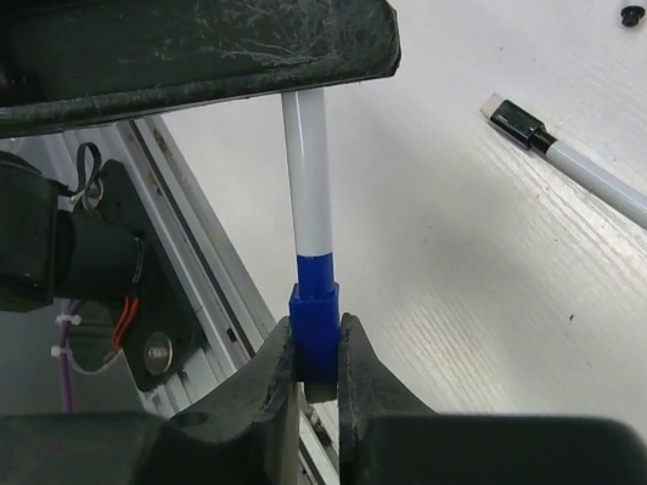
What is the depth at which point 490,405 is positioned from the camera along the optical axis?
22.0 cm

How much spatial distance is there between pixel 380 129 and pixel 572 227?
123mm

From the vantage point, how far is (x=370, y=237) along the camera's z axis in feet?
0.904

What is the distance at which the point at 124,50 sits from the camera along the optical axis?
9.4 cm

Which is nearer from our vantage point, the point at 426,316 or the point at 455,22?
the point at 426,316

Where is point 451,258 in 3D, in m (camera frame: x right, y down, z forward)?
(0.066, 0.008, 0.246)

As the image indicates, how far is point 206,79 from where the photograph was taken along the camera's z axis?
95mm

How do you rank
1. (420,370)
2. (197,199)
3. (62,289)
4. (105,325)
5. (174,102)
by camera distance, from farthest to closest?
(105,325) → (197,199) → (62,289) → (420,370) → (174,102)

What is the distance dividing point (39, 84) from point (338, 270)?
0.669 feet

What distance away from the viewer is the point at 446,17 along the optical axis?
0.275 m

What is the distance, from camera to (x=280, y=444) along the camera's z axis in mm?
71

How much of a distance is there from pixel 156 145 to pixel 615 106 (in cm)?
33.4

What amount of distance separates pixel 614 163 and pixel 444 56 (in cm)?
11.0

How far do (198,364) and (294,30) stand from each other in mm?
277

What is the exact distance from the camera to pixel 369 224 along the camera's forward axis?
27.8cm

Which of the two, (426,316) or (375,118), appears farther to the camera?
(375,118)

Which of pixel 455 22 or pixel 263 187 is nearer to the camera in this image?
pixel 455 22

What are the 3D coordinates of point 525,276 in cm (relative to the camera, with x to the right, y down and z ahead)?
(9.6, 1.6, 22.3)

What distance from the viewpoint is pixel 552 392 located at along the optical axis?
20.6 centimetres

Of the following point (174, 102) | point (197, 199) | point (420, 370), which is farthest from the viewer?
point (197, 199)

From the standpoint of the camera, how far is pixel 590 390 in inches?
7.80

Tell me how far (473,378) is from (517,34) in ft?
0.581

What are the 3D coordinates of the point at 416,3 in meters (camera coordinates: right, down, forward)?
(0.055, -0.142, 0.288)
